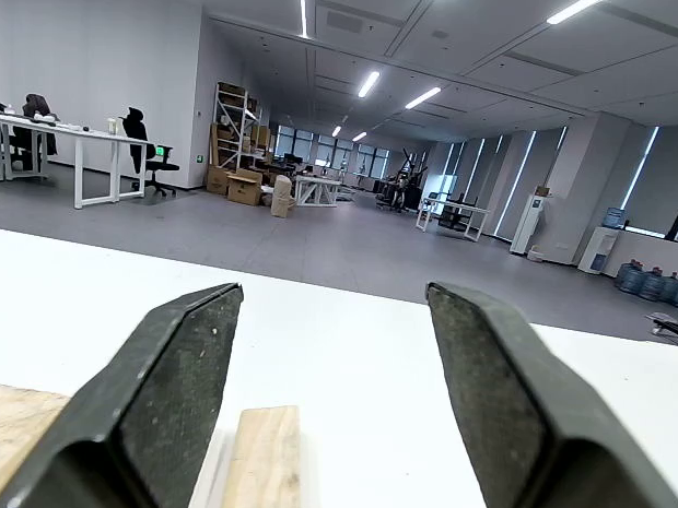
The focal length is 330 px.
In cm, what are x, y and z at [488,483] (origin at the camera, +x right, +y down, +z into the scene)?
(3.0, 4.6, 6.5)

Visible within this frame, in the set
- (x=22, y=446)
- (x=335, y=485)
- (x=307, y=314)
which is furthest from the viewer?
(x=307, y=314)

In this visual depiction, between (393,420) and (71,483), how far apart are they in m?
0.235

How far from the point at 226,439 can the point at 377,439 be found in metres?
0.100

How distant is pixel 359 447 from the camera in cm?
21.5

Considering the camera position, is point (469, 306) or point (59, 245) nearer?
point (469, 306)

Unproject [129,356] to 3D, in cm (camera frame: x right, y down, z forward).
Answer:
(-3.8, 1.9, 5.9)

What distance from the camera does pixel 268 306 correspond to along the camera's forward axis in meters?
0.381

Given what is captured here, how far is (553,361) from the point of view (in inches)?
2.30

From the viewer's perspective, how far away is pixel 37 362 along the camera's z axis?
0.741 ft

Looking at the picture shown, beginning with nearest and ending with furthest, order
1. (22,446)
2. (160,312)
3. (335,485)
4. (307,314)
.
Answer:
(160,312)
(22,446)
(335,485)
(307,314)

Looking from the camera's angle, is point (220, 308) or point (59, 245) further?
point (59, 245)

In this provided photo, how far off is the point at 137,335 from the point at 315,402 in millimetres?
208

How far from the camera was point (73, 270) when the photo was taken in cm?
36.5

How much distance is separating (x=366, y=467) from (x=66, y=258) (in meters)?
0.405

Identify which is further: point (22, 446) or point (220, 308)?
point (22, 446)

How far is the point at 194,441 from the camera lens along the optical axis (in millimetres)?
70

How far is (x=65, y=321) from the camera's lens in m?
0.276

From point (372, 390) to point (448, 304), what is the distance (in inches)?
8.52

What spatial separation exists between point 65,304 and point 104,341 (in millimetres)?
76

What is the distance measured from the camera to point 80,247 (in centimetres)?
42.8

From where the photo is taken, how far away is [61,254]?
398 mm

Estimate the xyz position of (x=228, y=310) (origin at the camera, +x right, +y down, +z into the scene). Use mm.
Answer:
(-31, 16, 92)
